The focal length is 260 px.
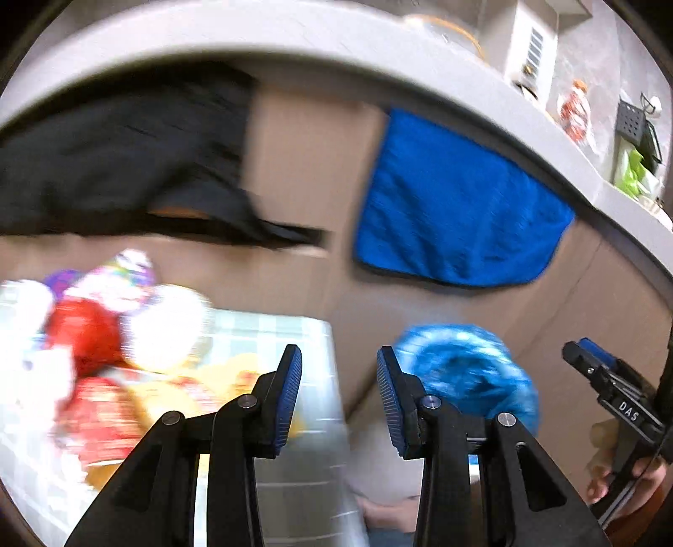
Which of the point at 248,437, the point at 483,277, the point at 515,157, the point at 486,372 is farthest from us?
the point at 486,372

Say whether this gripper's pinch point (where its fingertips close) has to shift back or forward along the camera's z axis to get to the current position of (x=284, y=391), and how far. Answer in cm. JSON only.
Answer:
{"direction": "back", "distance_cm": 3.9}

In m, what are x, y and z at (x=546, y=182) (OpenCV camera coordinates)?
(0.277, -0.134, 0.239)

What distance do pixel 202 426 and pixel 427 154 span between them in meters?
0.249

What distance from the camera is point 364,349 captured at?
14.77 inches

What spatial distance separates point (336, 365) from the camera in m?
0.388

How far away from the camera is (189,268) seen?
252 millimetres

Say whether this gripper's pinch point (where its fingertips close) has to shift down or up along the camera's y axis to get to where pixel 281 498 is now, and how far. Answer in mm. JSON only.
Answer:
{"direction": "down", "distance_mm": 131}

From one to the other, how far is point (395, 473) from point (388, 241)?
27.8cm

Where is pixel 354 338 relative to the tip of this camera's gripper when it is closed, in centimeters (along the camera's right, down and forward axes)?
(2.5, 4.0, 22.6)

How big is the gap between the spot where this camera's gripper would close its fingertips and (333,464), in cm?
13.4

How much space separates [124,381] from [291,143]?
275 mm

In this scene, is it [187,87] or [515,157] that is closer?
[187,87]

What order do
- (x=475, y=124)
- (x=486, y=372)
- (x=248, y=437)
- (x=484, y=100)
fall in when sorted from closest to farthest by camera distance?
(x=248, y=437) < (x=484, y=100) < (x=475, y=124) < (x=486, y=372)

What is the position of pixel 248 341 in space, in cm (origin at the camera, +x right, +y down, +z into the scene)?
(-9.4, 6.0, 25.7)

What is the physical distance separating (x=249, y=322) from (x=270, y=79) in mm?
245

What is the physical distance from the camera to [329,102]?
0.177m

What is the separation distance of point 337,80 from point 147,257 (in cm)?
26.4

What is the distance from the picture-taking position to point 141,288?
0.727ft

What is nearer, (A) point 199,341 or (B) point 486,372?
(A) point 199,341

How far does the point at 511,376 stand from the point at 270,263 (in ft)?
1.218

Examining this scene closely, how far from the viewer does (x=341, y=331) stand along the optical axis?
344mm

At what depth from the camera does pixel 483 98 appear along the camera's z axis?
0.160 meters

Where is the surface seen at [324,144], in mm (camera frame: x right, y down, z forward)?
(-11, -120, 200)

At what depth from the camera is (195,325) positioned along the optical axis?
9.44 inches

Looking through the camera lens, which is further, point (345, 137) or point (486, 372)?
point (486, 372)

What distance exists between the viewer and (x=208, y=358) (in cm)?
23.0
